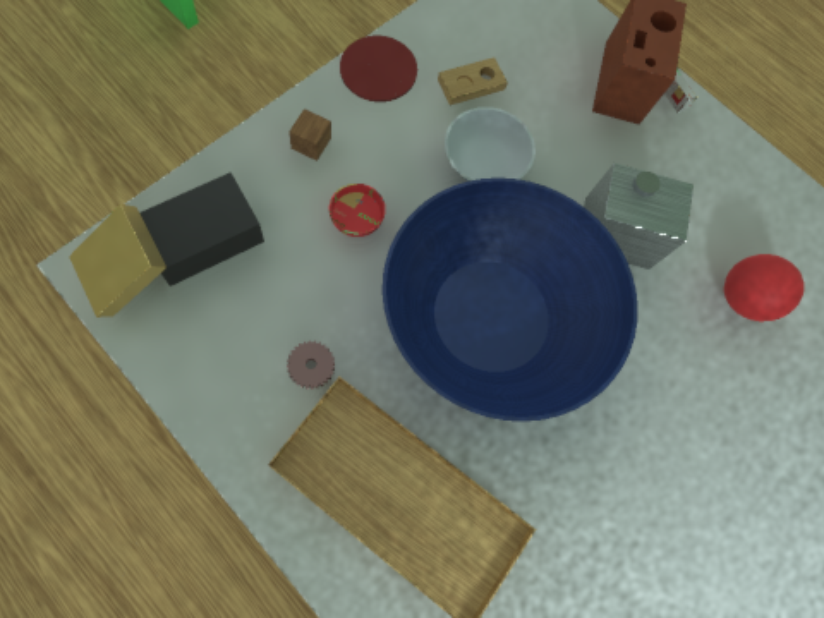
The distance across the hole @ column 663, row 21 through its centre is 2.8 cm.
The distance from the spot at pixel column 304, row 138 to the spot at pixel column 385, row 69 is 14.5 cm.
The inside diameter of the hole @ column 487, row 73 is 1.7 cm.
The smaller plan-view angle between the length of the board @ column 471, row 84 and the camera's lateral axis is 21°.
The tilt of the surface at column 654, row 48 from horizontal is 1°.
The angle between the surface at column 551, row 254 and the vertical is 42°.
